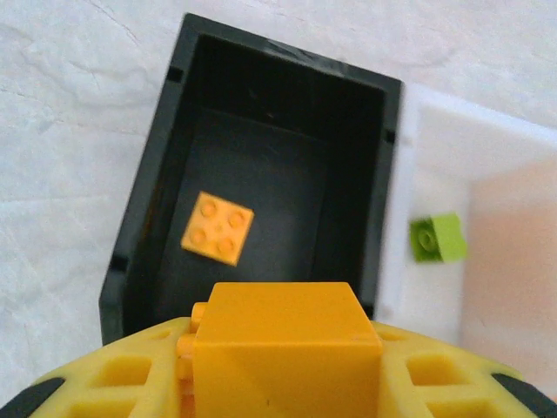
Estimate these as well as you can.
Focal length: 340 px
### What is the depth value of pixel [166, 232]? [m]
It's about 0.212 m away.

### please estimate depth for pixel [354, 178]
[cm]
Its depth is about 19.7 cm.

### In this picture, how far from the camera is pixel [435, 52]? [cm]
It's roughly 29.0 cm from the lens.

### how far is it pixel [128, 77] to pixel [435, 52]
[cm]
Somewhere around 25.0 cm.

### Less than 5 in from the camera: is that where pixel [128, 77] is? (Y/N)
N

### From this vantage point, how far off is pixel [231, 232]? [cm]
About 18.9 cm from the camera.

